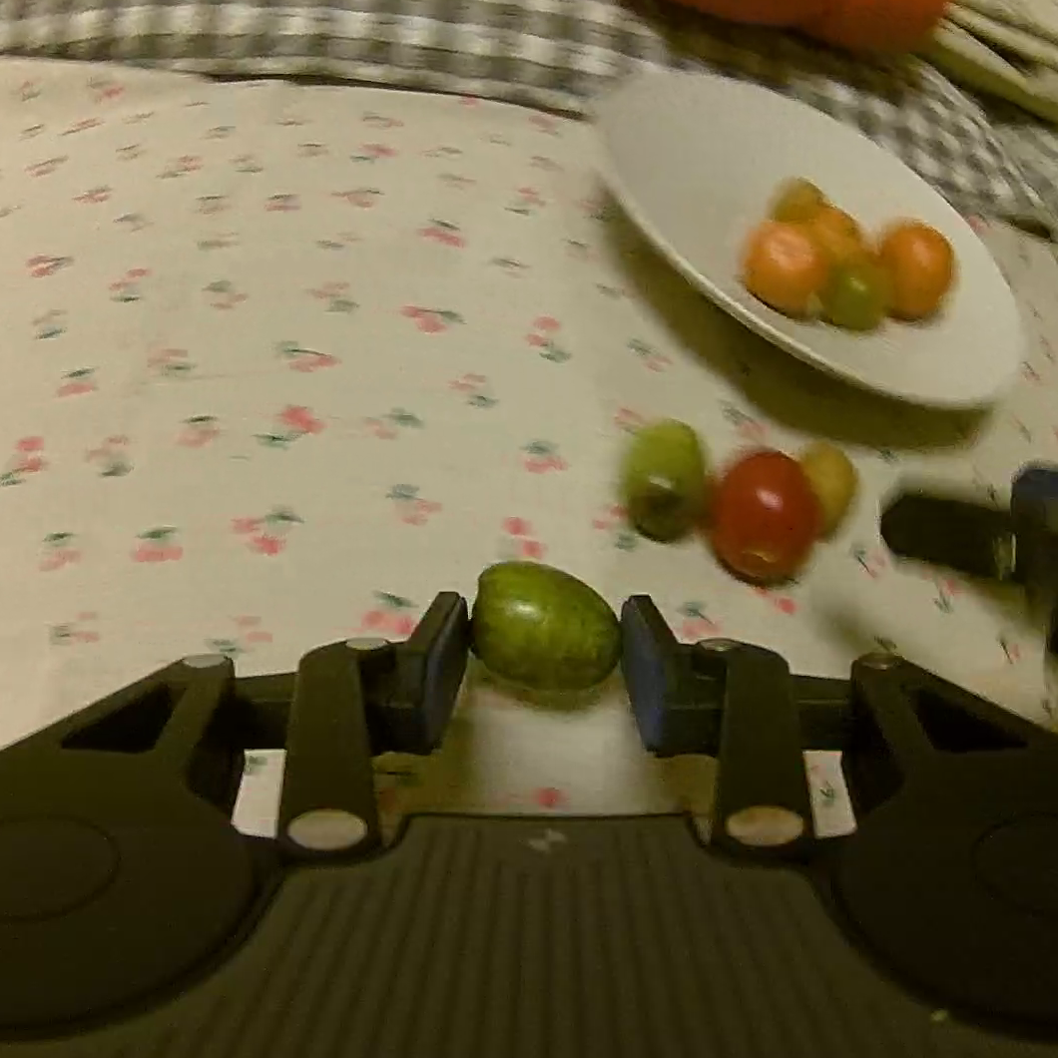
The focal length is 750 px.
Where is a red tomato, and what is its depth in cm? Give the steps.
Position in the image: (763, 511)
Endpoints: (766, 450), (766, 583)
Span in pixels = 583 - 450 = 133 px
True span ≈ 3.9 cm
Distance from the camera = focal length × true span / span in pixels = 750 × 3.9 / 133 = 22.0 cm
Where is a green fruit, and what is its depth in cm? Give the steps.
Position in the image: (546, 632)
Endpoints: (534, 688), (559, 570)
Span in pixels = √((559 - 534)² + (688 - 570)²) = 121 px
True span ≈ 2.5 cm
Distance from the camera = focal length × true span / span in pixels = 750 × 2.5 / 121 = 15.5 cm
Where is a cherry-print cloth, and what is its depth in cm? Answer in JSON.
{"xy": [169, 366], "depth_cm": 22.0}
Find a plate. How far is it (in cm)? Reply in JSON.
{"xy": [696, 164], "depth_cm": 32.5}
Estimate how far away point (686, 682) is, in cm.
10.8
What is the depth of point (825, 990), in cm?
4.0
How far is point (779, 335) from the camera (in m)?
0.23
